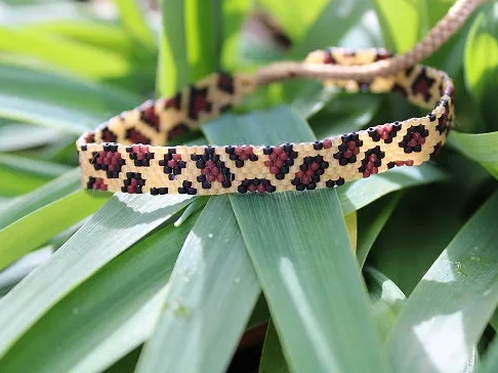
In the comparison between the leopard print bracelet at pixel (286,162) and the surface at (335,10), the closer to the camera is the leopard print bracelet at pixel (286,162).
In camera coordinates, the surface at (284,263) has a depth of 15 cm.
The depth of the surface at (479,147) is 16 cm.
